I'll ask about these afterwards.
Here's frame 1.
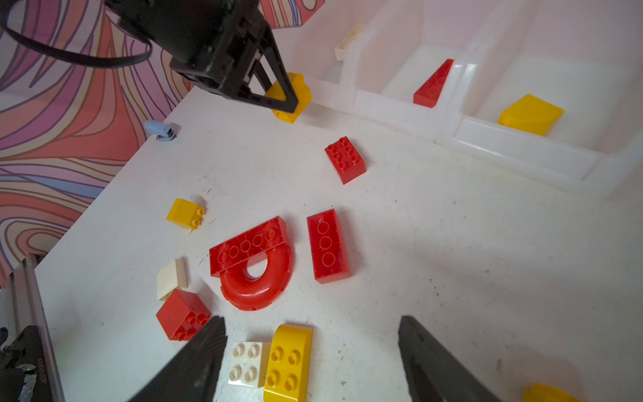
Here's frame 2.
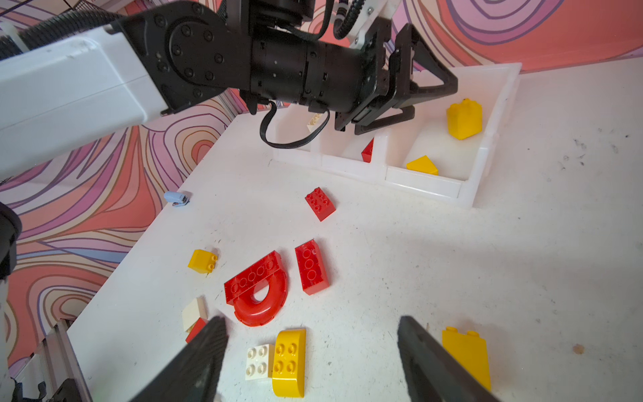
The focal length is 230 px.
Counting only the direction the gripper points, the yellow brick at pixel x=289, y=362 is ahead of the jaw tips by 3.5 in.
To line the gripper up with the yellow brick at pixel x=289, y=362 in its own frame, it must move 7.1 in down.
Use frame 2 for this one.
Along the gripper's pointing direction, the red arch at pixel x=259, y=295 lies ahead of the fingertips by 7.4 in.
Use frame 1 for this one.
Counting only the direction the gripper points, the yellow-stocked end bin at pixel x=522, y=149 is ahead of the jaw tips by 4.8 in.
